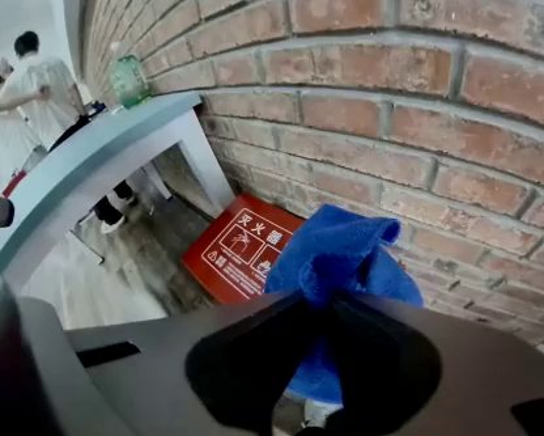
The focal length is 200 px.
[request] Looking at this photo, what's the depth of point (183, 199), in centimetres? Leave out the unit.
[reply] 149.0
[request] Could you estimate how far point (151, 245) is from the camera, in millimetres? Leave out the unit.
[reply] 1286
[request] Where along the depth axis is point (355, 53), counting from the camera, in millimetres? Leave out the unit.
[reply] 146
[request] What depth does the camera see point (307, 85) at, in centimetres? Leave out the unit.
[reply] 21.1
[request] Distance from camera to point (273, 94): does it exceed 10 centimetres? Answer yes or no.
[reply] Yes.
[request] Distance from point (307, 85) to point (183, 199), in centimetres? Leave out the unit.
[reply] 146.2
